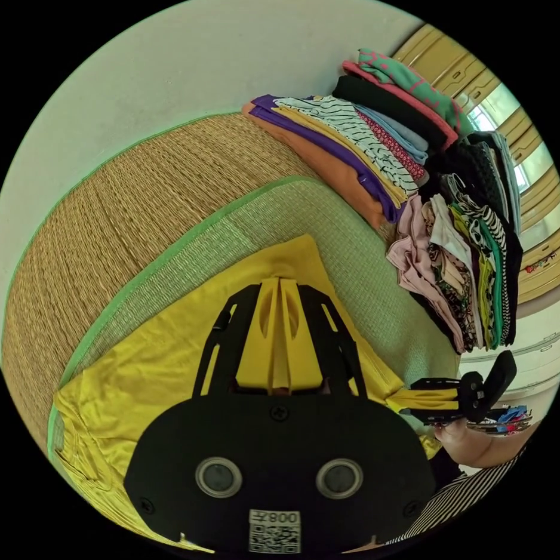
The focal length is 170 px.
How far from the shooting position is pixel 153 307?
0.13 m

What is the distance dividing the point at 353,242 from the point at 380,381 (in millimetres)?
205

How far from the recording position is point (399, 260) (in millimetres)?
255

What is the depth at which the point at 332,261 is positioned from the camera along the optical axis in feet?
0.70

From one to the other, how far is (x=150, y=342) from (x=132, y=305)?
0.135 ft

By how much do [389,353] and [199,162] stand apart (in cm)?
39.8

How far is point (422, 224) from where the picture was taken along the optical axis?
0.28 metres

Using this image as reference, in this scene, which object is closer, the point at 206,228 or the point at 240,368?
the point at 240,368

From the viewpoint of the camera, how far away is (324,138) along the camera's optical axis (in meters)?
0.21

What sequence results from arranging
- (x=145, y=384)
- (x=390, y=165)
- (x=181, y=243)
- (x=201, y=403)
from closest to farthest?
(x=201, y=403) < (x=145, y=384) < (x=181, y=243) < (x=390, y=165)

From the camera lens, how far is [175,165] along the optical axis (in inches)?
7.18

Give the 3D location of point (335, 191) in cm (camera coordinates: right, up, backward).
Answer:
(9.7, 15.5, -26.4)

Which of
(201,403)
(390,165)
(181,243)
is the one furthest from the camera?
(390,165)

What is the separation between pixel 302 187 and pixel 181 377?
0.29 m

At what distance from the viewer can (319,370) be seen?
2.52 inches

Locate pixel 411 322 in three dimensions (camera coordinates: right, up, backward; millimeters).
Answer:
(236, -74, -242)

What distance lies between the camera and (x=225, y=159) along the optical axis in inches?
8.36

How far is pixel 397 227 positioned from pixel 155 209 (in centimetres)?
41.9

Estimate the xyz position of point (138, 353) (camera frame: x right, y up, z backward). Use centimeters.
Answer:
(-13.2, -6.7, -11.3)

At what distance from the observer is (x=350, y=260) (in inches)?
8.88

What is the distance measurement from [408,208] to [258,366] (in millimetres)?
429

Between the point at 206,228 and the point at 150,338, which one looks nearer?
the point at 150,338

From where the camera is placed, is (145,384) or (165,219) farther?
(165,219)
